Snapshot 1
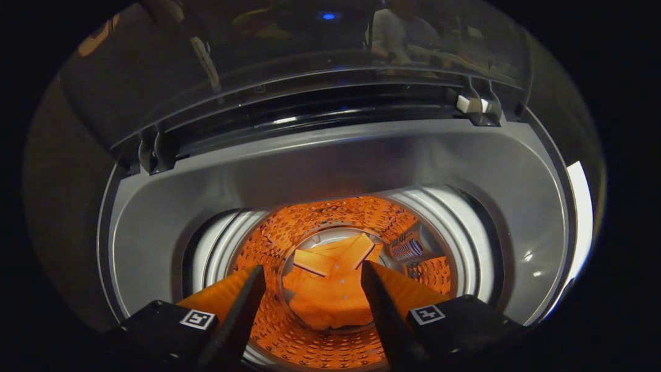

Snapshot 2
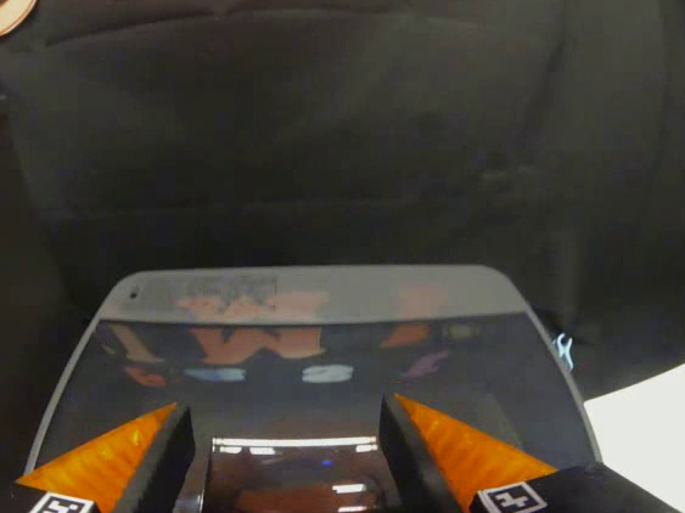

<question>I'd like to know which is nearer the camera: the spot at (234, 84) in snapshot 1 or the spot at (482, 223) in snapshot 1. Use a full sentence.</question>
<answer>Comparing the spot at (234, 84) in snapshot 1 with the spot at (482, 223) in snapshot 1, the nearer to the camera is the spot at (234, 84) in snapshot 1.</answer>
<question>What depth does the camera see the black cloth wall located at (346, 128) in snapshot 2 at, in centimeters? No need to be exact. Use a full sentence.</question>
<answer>Along the camera's viewing axis, the black cloth wall located at (346, 128) in snapshot 2 is 64 cm out.</answer>
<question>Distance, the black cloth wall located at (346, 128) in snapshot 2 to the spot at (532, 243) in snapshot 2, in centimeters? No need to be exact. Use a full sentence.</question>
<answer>Between the black cloth wall located at (346, 128) in snapshot 2 and the spot at (532, 243) in snapshot 2, the distance is 53 cm.</answer>
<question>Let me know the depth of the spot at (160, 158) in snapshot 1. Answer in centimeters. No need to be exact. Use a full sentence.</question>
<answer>The camera sees the spot at (160, 158) in snapshot 1 at a depth of 9 cm.</answer>
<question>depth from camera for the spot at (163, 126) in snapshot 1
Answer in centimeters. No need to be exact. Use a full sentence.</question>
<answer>The estimated depth of the spot at (163, 126) in snapshot 1 from the camera is 9 cm.</answer>
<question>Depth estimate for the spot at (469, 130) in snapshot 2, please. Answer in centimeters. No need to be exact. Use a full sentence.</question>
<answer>The image puts the spot at (469, 130) in snapshot 2 at a depth of 68 cm.</answer>
